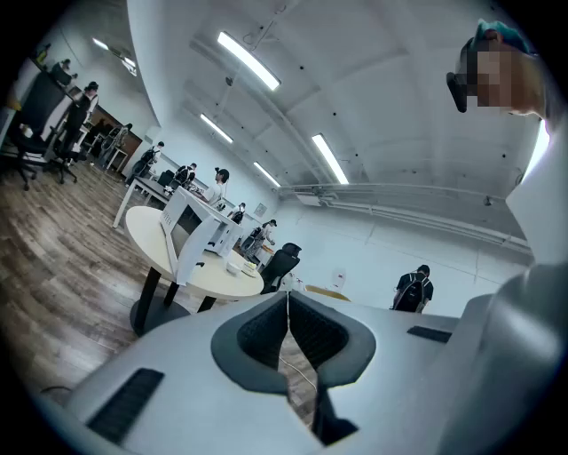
> Which is further off, pixel [263, 259] or pixel [303, 169]?
pixel [263, 259]
> How far is pixel [230, 151] beyond pixel [279, 142] as seen from the camera?
approximately 0.95 meters
> What distance separates pixel [315, 302] from pixel [230, 151]?
approximately 5.43 meters
> what is distance of pixel [315, 302] to the camera
approximately 0.09 meters
> I'd like to know the distance between pixel [279, 142] and pixel [406, 254].
approximately 4.14 meters
> camera to pixel [406, 254] distance pls
approximately 2.20 meters
